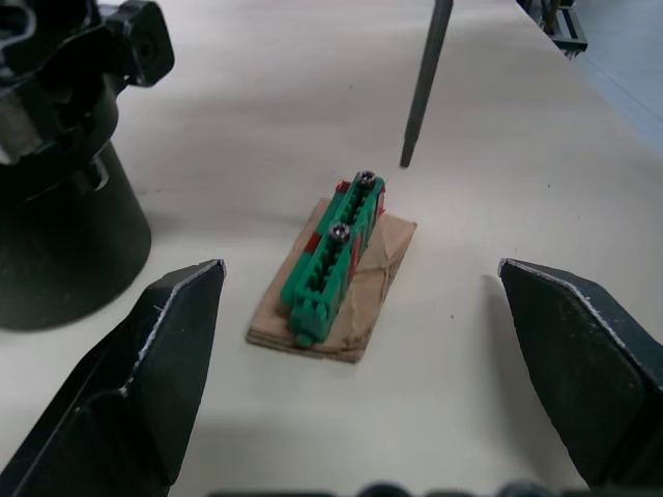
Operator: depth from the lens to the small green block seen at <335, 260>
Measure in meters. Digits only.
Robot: 0.096
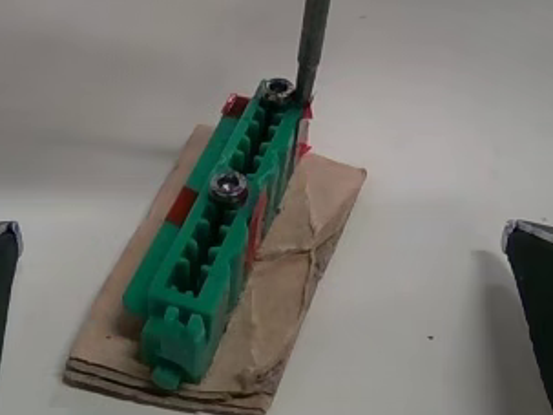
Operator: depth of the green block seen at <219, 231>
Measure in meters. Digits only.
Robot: 0.096
